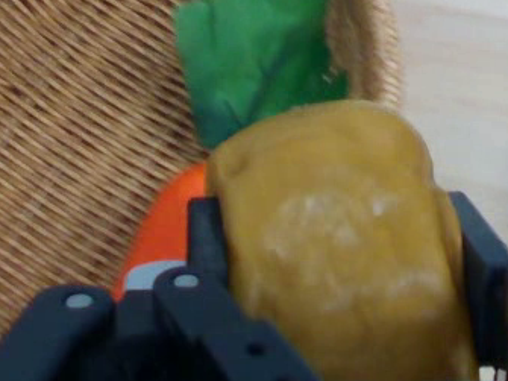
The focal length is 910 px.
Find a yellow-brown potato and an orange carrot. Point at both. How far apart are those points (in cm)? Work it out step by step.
Yellow-brown potato: at (338, 219), depth ≈ 16.2 cm
Orange carrot: at (159, 239), depth ≈ 31.6 cm
Difference in the image plane ≈ 4.1 cm
Depth difference = 31.6 - 16.2 = 15.4 cm
Total distance = √(difference in the image plane² + depth difference²) = √(4.1² + 15.4²) = 15.9 cm
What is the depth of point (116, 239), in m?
0.36
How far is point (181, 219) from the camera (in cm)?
31.6
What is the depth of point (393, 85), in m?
0.29
